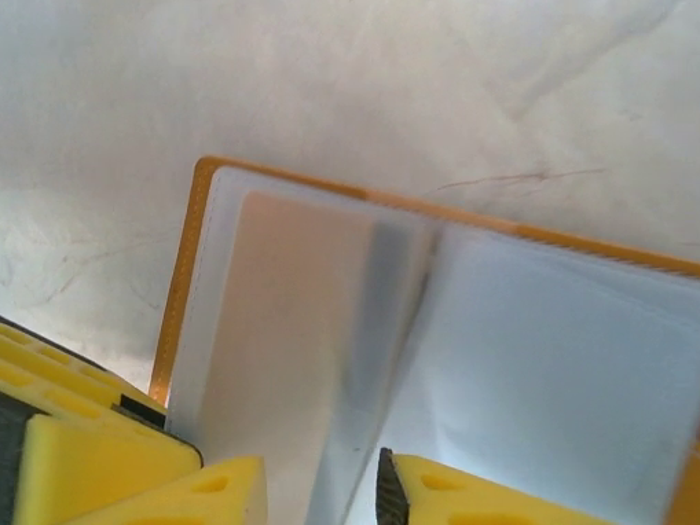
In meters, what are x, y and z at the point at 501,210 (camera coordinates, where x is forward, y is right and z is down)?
(0.142, 0.039, -0.013)

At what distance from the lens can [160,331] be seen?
18.4 centimetres

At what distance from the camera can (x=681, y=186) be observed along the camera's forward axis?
0.127 m

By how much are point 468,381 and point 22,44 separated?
22.0 cm

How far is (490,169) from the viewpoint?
0.143m

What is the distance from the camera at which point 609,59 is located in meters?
0.133

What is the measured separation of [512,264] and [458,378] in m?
0.030

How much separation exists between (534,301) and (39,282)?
0.187 m

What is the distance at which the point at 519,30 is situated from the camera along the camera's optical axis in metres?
0.142

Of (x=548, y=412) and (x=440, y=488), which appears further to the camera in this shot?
(x=548, y=412)

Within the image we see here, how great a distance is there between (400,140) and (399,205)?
18 millimetres

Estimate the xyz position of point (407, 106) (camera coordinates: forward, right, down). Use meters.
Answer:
(0.152, 0.016, -0.043)

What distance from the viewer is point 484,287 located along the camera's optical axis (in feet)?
0.434

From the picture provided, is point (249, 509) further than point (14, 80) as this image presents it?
No

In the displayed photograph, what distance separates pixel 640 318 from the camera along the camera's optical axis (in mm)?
116

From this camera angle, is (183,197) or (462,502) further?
(183,197)

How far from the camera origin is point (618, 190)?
0.433 ft

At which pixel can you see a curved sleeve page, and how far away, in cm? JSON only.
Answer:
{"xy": [542, 360], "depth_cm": 12.2}
